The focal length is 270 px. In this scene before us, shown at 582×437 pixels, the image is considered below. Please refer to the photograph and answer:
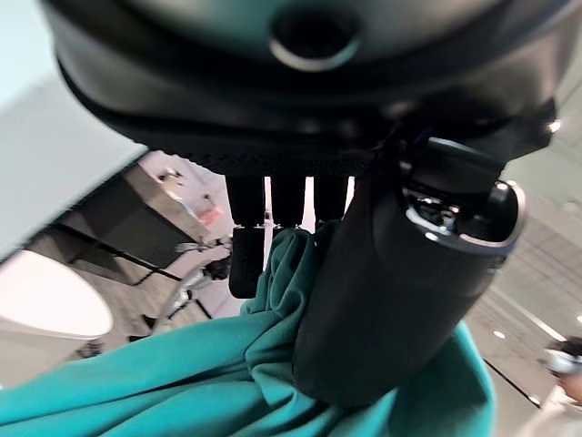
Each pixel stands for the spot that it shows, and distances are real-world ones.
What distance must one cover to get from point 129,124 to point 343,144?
47mm

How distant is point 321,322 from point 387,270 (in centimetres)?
2.6

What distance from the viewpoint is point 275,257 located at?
0.406 ft

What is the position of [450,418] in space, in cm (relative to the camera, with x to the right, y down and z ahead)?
(4.3, 5.6, 8.1)

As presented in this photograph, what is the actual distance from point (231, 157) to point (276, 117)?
0.084ft

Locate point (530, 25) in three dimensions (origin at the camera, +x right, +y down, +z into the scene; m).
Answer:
(0.037, -0.033, 0.044)

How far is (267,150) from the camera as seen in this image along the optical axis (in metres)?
0.065

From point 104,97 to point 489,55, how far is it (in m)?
0.073

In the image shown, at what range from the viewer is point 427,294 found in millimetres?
61

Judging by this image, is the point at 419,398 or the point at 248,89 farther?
the point at 419,398

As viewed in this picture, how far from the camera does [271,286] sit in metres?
0.111

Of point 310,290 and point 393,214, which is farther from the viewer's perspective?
point 310,290

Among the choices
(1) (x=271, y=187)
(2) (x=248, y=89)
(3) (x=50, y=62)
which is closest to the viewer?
(2) (x=248, y=89)

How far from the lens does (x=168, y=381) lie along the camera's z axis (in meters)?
0.089

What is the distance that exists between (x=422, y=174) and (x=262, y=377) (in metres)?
0.071

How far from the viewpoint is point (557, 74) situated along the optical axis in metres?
0.052

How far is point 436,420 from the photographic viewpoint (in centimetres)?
8.1

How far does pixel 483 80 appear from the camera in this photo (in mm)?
49

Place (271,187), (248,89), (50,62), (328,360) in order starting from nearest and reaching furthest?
1. (248,89)
2. (328,360)
3. (271,187)
4. (50,62)

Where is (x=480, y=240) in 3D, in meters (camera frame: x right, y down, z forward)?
(0.038, 0.003, 0.059)

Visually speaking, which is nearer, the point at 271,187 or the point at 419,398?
the point at 419,398

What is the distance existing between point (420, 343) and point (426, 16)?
0.257ft

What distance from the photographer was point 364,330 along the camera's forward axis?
0.228 ft
